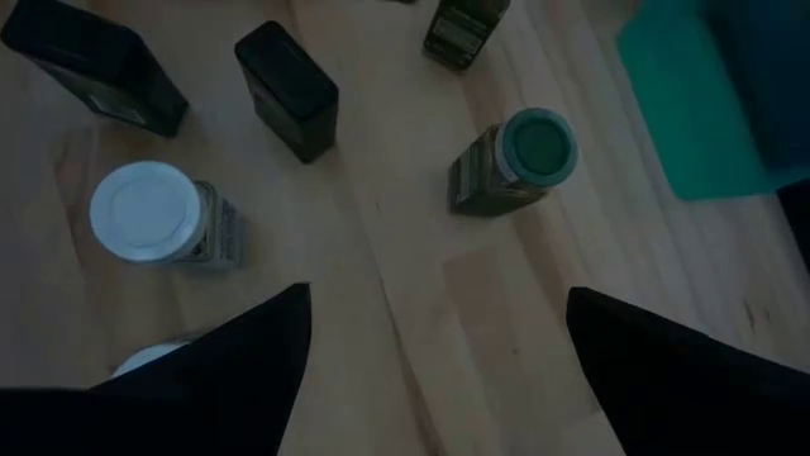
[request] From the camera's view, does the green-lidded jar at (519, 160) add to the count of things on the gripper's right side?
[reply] yes
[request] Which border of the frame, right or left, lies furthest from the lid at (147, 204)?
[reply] right
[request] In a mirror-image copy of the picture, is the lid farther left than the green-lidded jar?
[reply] no
